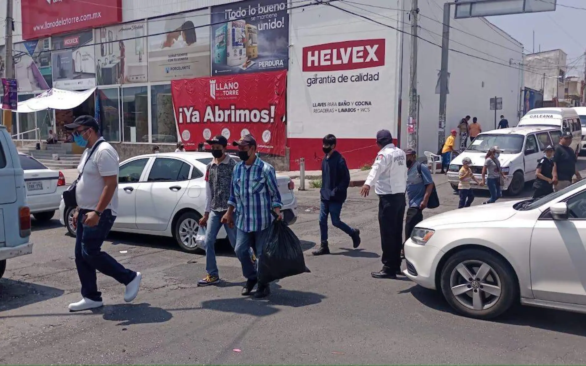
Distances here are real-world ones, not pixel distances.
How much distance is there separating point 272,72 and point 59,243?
48.7 ft

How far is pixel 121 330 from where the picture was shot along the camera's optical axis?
5.08m

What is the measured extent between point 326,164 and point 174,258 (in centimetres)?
264

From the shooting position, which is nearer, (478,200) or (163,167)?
(163,167)

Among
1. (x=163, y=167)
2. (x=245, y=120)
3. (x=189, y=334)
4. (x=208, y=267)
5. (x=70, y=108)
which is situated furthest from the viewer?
(x=70, y=108)

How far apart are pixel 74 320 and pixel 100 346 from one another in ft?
2.79

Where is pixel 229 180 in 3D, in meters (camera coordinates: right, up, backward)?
(-0.75, 0.03, -6.51)

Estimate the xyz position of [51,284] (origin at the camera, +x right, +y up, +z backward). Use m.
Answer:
(-2.98, -1.24, -6.76)

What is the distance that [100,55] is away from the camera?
28984 mm

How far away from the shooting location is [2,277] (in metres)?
6.99

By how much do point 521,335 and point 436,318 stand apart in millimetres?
785

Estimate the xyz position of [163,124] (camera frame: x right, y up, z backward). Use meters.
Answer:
(-6.36, 2.89, -27.02)

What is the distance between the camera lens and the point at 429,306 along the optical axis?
225 inches

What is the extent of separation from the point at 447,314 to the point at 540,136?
12.3m

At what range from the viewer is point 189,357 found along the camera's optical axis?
14.6 feet

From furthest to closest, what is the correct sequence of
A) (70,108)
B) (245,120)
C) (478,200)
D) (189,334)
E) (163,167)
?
1. (70,108)
2. (245,120)
3. (478,200)
4. (163,167)
5. (189,334)

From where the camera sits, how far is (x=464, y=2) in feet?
60.3

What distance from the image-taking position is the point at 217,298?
239 inches

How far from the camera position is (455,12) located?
62.3 feet

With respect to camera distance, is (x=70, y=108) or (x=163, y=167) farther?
(x=70, y=108)

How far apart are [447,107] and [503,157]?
1023 centimetres

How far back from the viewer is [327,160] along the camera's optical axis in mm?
8172

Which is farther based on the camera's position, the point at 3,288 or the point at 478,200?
the point at 478,200
